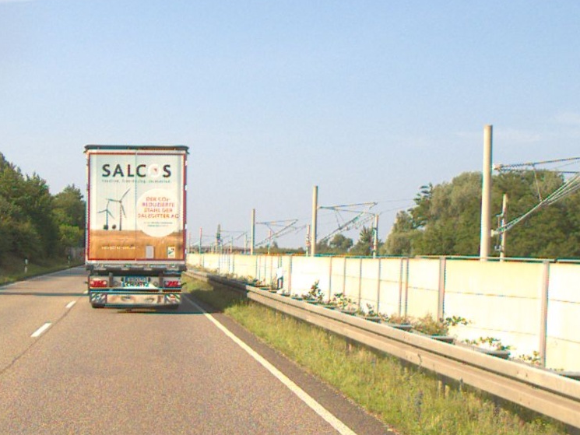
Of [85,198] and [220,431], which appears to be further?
[85,198]

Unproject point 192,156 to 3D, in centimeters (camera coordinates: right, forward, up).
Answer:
(-241, 3105, 143)

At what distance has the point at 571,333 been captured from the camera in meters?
34.9

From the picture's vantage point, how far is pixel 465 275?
133 feet

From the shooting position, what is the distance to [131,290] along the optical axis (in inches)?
1457

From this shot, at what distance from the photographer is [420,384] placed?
1256cm

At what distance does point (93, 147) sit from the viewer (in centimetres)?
3076

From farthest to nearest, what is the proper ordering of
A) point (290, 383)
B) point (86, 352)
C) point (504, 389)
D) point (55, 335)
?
point (55, 335) > point (86, 352) > point (290, 383) > point (504, 389)

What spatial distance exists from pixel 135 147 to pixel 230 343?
10740 mm

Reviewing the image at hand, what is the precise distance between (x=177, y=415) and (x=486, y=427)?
2.87 m

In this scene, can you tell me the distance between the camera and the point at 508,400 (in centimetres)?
1147

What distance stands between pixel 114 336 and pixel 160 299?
8177 millimetres

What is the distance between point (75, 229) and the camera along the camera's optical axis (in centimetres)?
3075

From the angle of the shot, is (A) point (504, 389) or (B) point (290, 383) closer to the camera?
(A) point (504, 389)

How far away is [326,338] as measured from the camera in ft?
63.5

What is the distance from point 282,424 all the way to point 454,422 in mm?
1567

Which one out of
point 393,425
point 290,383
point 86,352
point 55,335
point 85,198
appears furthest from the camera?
point 85,198

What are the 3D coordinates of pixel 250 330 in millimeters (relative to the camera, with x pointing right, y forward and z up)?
(-788, 24836, -2121)

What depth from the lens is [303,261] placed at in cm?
7945

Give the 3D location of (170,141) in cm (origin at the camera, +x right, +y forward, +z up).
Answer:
(-296, 3089, 179)

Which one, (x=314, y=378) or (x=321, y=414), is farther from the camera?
(x=314, y=378)

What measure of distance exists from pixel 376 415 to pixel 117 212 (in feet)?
63.5

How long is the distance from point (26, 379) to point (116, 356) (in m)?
3.61
